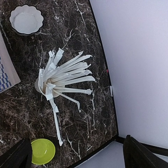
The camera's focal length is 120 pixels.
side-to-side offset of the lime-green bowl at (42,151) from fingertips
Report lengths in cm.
Left 14.0 centimeters
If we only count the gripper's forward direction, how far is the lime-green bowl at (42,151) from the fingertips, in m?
About 0.194 meters
